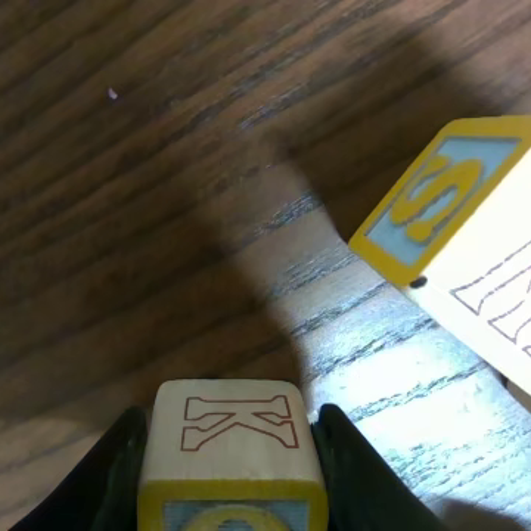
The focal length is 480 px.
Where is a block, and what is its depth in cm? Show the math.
Position in the image: (229, 474)
Opposite edges: (145, 455), (316, 455)
Size in pixels = 316 - 145 = 171 px
Real size: about 2.8 cm
Distance from the camera = focal length * real size / size in pixels = 480 * 2.8 / 171 = 7.9 cm
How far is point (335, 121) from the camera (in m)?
0.09
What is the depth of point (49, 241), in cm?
9.3
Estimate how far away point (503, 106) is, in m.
0.09
